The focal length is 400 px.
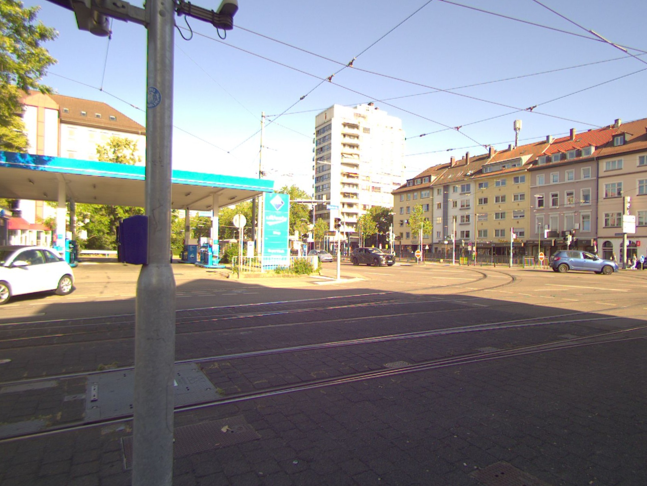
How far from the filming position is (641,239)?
1946 inches

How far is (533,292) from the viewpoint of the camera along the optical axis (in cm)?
1246

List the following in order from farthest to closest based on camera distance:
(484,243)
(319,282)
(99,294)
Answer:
(484,243)
(319,282)
(99,294)

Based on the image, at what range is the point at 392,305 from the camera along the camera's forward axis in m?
9.29

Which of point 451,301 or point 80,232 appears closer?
point 451,301

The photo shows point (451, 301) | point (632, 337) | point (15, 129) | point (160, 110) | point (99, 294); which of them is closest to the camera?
point (160, 110)

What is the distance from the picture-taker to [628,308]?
946cm

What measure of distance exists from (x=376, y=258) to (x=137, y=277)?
75.5 ft

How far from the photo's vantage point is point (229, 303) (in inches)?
371

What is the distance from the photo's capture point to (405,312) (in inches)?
327

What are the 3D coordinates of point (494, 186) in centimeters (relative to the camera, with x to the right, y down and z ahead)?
(2942, -937, 6838)

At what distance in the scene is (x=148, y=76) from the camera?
5.21 feet

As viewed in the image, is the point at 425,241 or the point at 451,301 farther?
the point at 425,241

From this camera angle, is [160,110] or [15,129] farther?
[15,129]

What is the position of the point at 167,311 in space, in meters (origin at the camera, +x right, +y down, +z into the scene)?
(-3.11, 1.32, 8.05)

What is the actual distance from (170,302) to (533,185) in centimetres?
6484

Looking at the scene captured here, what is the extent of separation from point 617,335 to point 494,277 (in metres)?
12.6

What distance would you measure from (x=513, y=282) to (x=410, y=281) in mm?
4118

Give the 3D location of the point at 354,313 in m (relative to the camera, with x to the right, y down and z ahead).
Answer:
(0.64, 1.38, 8.13)

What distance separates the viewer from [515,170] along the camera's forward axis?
64976 millimetres

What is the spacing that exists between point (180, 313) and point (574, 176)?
2489 inches

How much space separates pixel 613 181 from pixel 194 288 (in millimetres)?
58660

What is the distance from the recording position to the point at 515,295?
11.7 m
